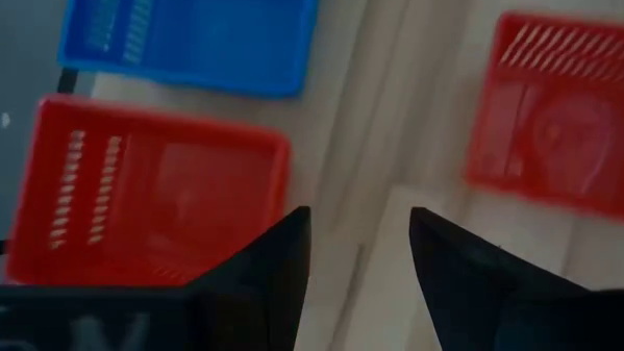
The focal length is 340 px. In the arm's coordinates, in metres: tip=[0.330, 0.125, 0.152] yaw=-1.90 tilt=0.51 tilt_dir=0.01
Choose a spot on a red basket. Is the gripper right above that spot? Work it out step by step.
Red basket: pixel (568, 146)
Going straight down, the gripper lands at: (388, 217)
Offset right in the image ≈ 0.139 m
Offset up in the image ≈ 0.053 m
Image right, in the arm's axes = (cos(yaw), sin(yaw)) = (cos(-1.90), sin(-1.90)) = (-0.323, -0.946)
Image up, in the arm's axes = (-sin(yaw), cos(yaw)) = (0.946, -0.323)
Move = offset right × image right + offset up × image up = 0.139 × (-0.323, -0.946) + 0.053 × (0.946, -0.323) = (0.005, -0.149) m
Target = tip + move = (0.330, 0.125) + (0.005, -0.149) = (0.335, -0.024) m
Distance to move = √(0.005² + (-0.149)²) = 0.149 m
Lined up (within 0.02 m)? 0.149 ≥ 0.02, so no
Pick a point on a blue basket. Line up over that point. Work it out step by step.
Blue basket: pixel (204, 31)
Going straight down, the gripper lands at: (388, 217)
Offset right in the image ≈ -0.135 m
Offset up in the image ≈ 0.145 m
Image right, in the arm's axes = (cos(yaw), sin(yaw)) = (cos(-1.90), sin(-1.90)) = (-0.323, -0.946)
Image up, in the arm's axes = (-sin(yaw), cos(yaw)) = (0.946, -0.323)
Move = offset right × image right + offset up × image up = -0.135 × (-0.323, -0.946) + 0.145 × (0.946, -0.323) = (0.181, 0.081) m
Target = tip + move = (0.330, 0.125) + (0.181, 0.081) = (0.511, 0.206) m
Distance to move = √(0.181² + 0.081²) = 0.198 m
Lined up before the move (within 0.02 m)? 0.198 ≥ 0.02, so no
